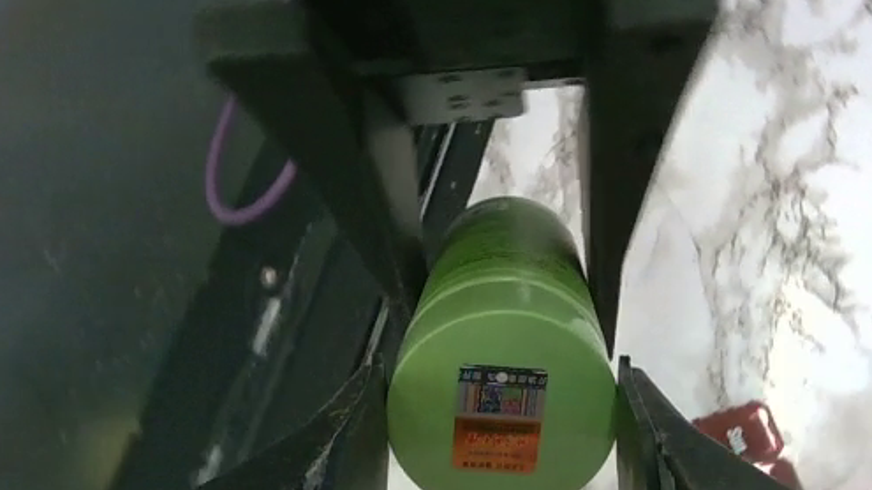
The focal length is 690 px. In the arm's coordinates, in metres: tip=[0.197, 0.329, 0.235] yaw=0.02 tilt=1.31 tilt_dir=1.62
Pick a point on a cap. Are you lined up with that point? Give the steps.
Cap: at (501, 399)
Going straight down, the gripper lands at: (506, 387)
Gap right in the picture ≈ 0.000 m
Gap up in the picture ≈ -0.005 m
Picture right, in the arm's axes = (cos(yaw), sin(yaw)) = (cos(0.02), sin(0.02)) = (1.000, 0.020)
Picture up, in the arm's axes = (-sin(yaw), cos(yaw)) = (-0.020, 1.000)
Move = gap right × picture right + gap up × picture up = 0.000 × (1.000, 0.020) + (-0.005) × (-0.020, 1.000) = (0.000, -0.005) m
New position = tip + move = (0.197, 0.329) + (0.000, -0.005) = (0.197, 0.324) m
Length of the move = √(0.000² + (-0.005)²) = 0.005 m
Lined up (within 0.02 m)? 0.005 < 0.02, so yes
